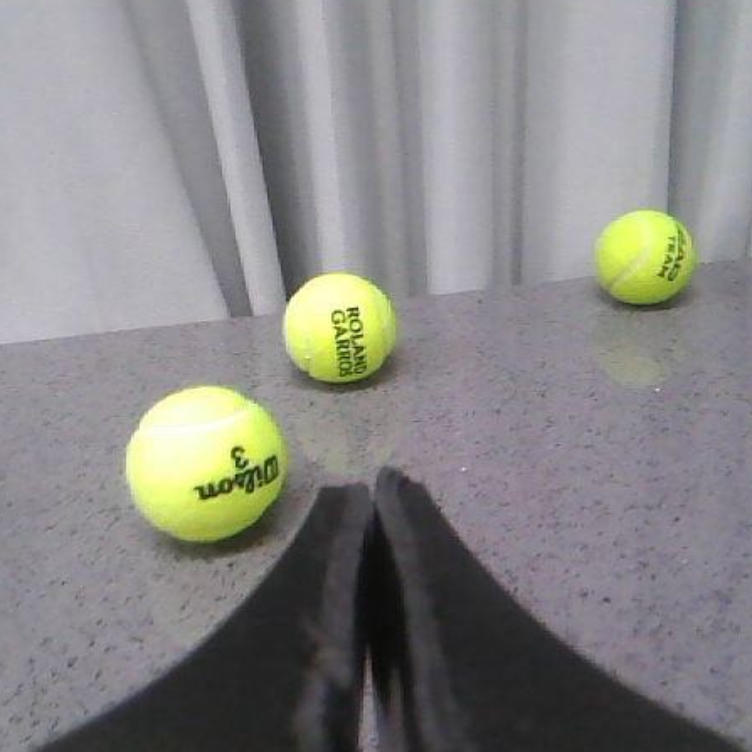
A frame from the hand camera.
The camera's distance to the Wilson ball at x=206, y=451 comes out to 33.8 centimeters.
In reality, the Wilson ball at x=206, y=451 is 6.6 centimeters wide.
